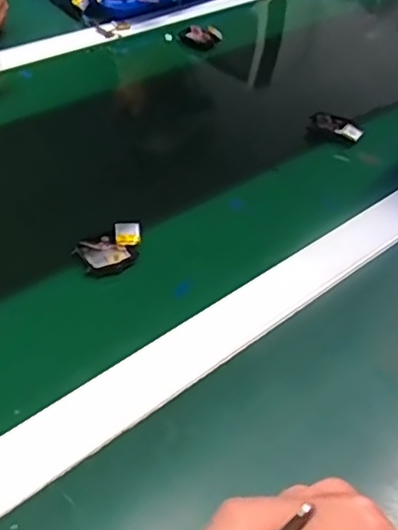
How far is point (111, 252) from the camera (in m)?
0.489
